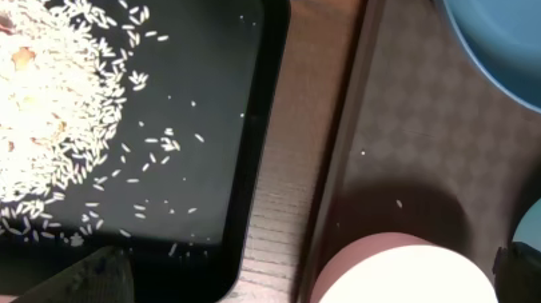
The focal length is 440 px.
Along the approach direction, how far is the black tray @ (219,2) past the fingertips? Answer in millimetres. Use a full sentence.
To be level with the black tray @ (219,2), the gripper must still advance 181 millimetres.
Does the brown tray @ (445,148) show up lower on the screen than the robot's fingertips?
No.
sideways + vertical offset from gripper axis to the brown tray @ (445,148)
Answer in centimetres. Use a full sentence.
In gripper coordinates, pointing the fingers straight at the brown tray @ (445,148) calls for a shift of 8.9 centimetres right and 7.4 centimetres down.
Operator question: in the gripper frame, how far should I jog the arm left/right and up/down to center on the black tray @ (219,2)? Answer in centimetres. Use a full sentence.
The sideways and vertical offset from the gripper's axis to the black tray @ (219,2) is 5.2 centimetres left and 2.1 centimetres up.
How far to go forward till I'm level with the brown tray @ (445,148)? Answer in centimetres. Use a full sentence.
For the fingertips to be even with the brown tray @ (445,148), the arm must advance 17.7 centimetres.
